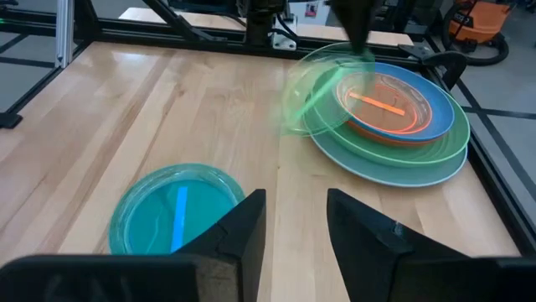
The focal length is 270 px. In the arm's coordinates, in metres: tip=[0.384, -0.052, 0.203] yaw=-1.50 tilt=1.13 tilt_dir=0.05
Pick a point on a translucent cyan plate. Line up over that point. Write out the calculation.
Translucent cyan plate: pixel (172, 205)
Going straight down, the gripper lands: below the image
Error right in the image ≈ -0.119 m
Error up in the image ≈ 0.124 m
Image right, in the arm's axes = (cos(yaw), sin(yaw)) = (cos(-1.50), sin(-1.50)) = (0.071, -0.997)
Image up, in the arm's axes = (-sin(yaw), cos(yaw)) = (0.997, 0.071)
Move = error right × image right + error up × image up = -0.119 × (0.071, -0.997) + 0.124 × (0.997, 0.071) = (0.115, 0.127) m
Target = tip + move = (0.384, -0.052) + (0.115, 0.127) = (0.499, 0.075) m
Distance to move = √(0.115² + 0.127²) = 0.171 m
Already lined up (within 0.02 m)? 0.171 ≥ 0.02, so no
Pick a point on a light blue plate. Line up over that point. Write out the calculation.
Light blue plate: pixel (406, 177)
Going straight down, the gripper lands: below the image
Error right in the image ≈ 0.188 m
Error up in the image ≈ 0.171 m
Image right, in the arm's axes = (cos(yaw), sin(yaw)) = (cos(-1.50), sin(-1.50)) = (0.071, -0.997)
Image up, in the arm's axes = (-sin(yaw), cos(yaw)) = (0.997, 0.071)
Move = error right × image right + error up × image up = 0.188 × (0.071, -0.997) + 0.171 × (0.997, 0.071) = (0.184, -0.175) m
Target = tip + move = (0.384, -0.052) + (0.184, -0.175) = (0.568, -0.227) m
Distance to move = √(0.184² + (-0.175)²) = 0.254 m
Already lined up (within 0.02 m)? 0.254 ≥ 0.02, so no
